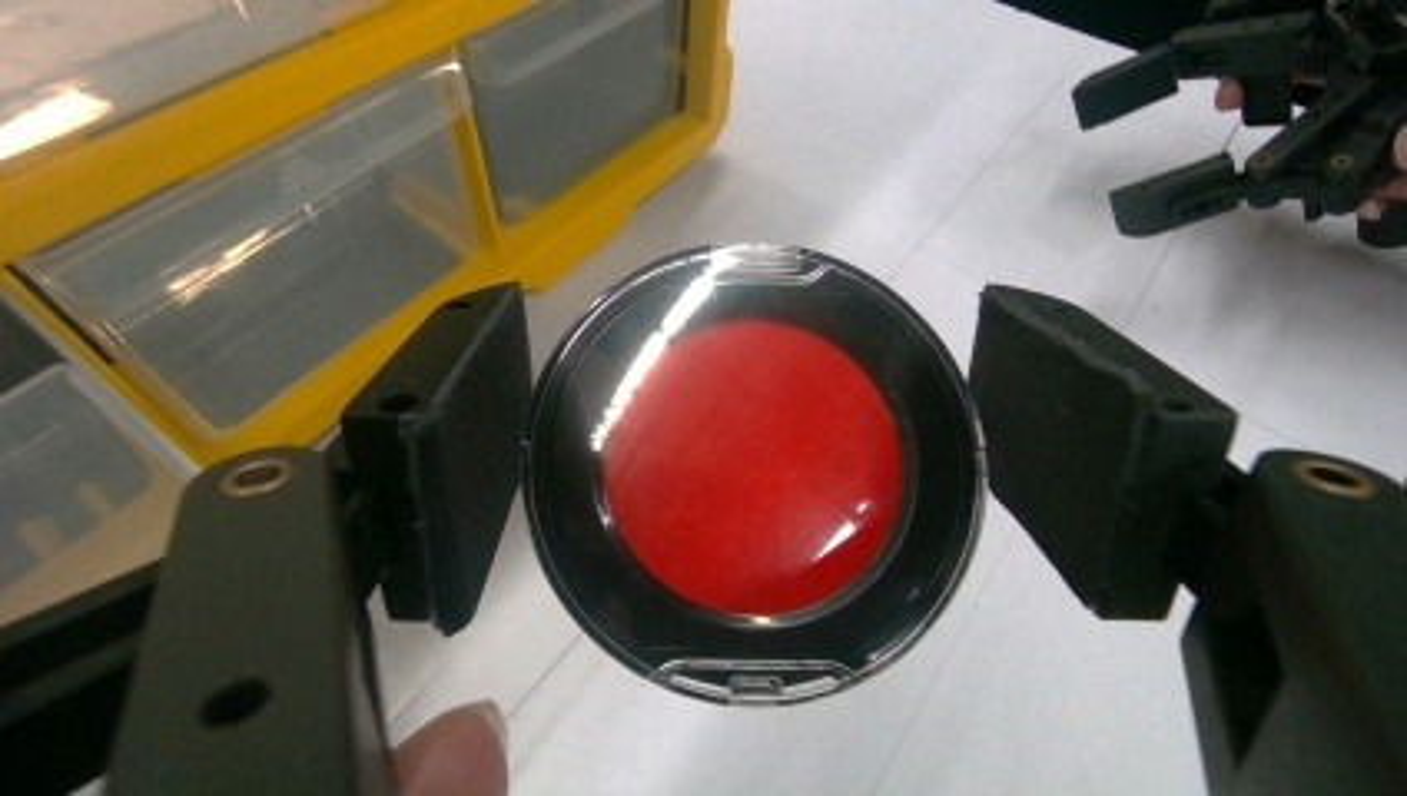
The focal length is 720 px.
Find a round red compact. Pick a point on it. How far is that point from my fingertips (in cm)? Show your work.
Where the fingertips would meet: pixel (735, 367), depth ≈ 10.8 cm
Round red compact: pixel (754, 482), depth ≈ 8.9 cm
Ahead = object depth - fingertip depth = 8.9 - 10.8 = -1.9 cm
Right of the fingertips ≈ 0.2 cm
Down from the fingertips ≈ 1.5 cm
Distance = √(ahead² + right² + down²) = √((-1.9)² + 0.2² + 1.5²) = 2.4 cm
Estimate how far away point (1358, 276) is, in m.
0.34
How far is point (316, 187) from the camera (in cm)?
18.8
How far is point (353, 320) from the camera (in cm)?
23.8
